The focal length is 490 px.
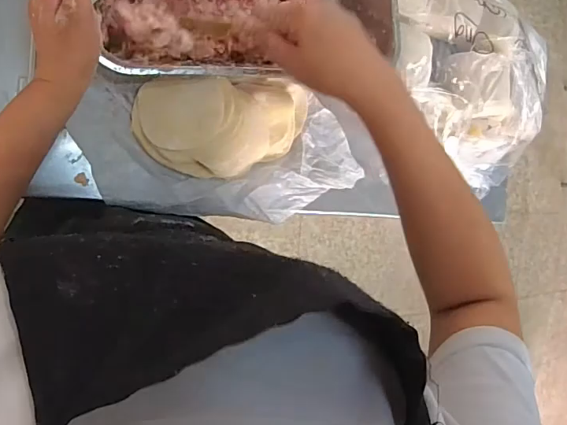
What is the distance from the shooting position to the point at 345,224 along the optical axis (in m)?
1.554

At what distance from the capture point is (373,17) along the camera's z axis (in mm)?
513

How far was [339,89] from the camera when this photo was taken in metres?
0.355

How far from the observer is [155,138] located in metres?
0.440

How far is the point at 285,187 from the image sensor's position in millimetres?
524

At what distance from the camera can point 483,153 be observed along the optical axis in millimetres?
618

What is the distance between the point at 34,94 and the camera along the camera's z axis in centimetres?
31.8

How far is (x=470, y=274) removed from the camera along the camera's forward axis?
1.143ft

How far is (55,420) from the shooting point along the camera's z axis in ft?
0.535

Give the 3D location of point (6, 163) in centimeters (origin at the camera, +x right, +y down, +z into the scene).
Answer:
(-19.5, -3.5, 30.2)

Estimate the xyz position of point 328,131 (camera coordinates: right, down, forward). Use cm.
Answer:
(5.2, -9.1, 54.6)

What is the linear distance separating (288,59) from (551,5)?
226.2 centimetres

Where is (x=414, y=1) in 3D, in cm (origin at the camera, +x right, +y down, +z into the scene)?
(15.8, -23.3, 50.0)
